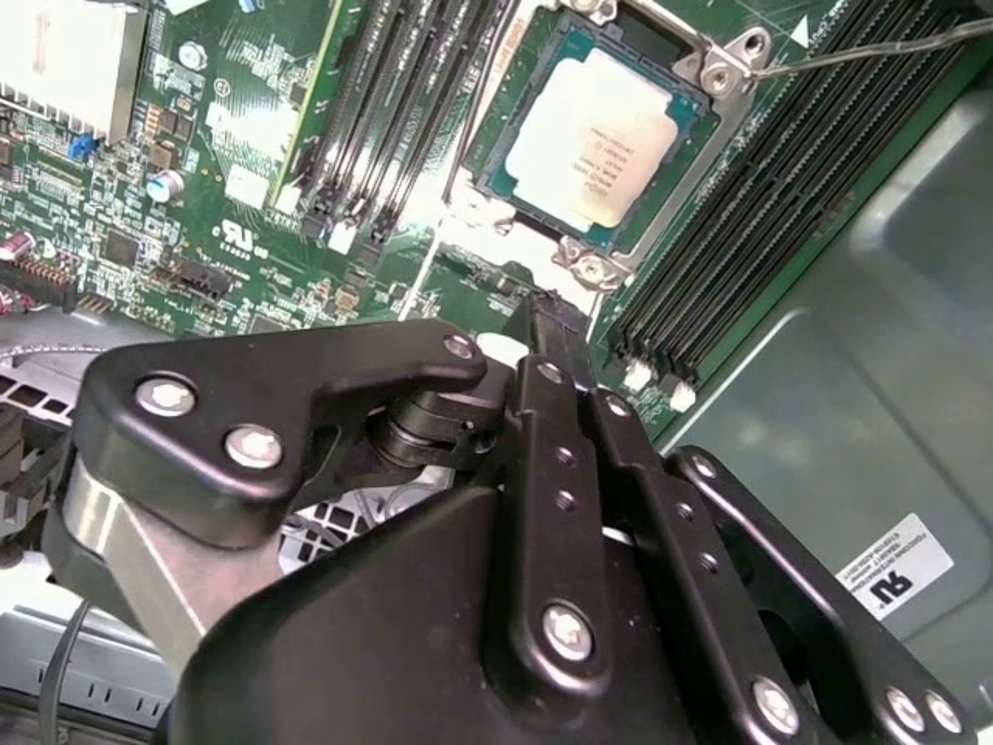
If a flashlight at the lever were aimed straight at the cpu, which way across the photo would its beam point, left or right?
Left
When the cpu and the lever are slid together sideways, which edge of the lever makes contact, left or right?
Left
